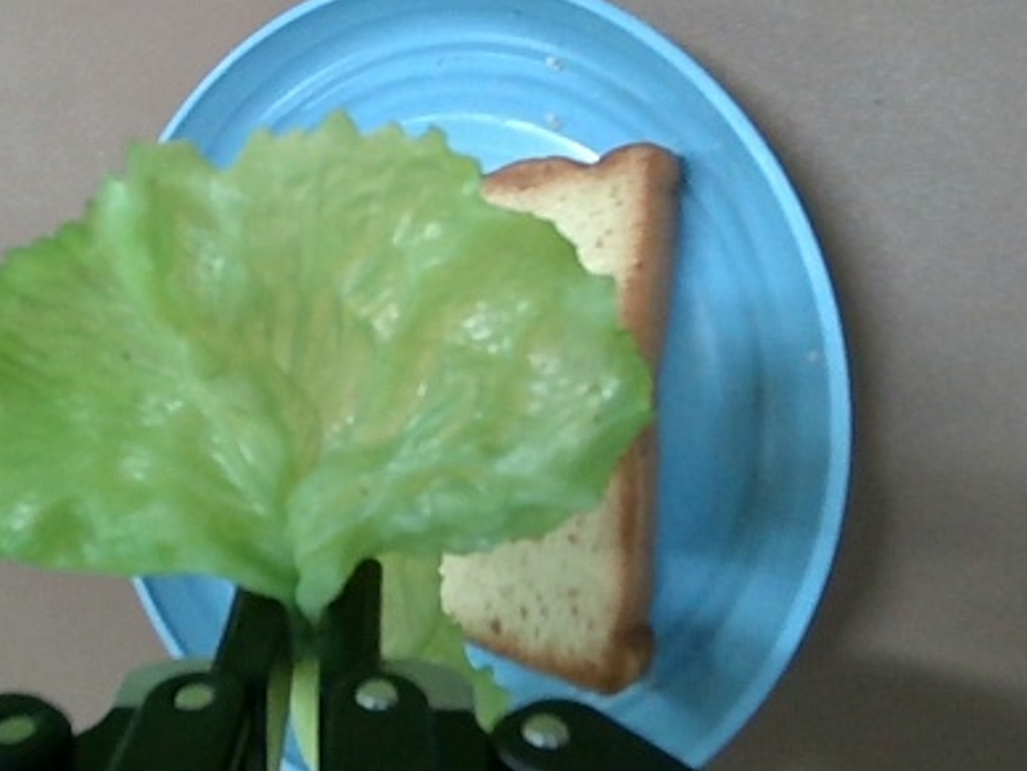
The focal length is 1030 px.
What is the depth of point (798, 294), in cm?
19.8
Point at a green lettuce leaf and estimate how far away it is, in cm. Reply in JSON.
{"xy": [291, 365], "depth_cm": 13.7}
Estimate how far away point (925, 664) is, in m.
0.203
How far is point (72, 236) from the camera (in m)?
0.151
